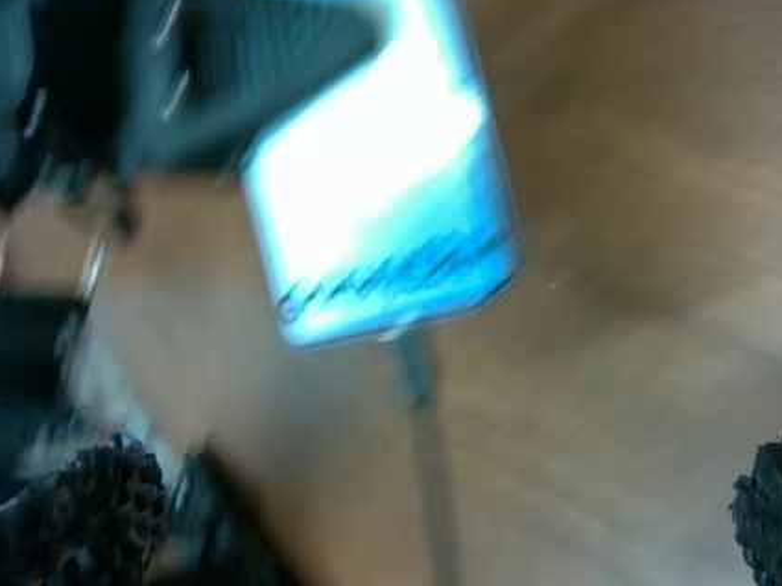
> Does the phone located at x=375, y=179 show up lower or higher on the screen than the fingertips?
higher
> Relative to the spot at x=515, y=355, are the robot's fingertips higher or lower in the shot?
lower
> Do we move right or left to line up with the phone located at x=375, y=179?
left
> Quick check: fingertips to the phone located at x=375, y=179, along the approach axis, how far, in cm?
9.0
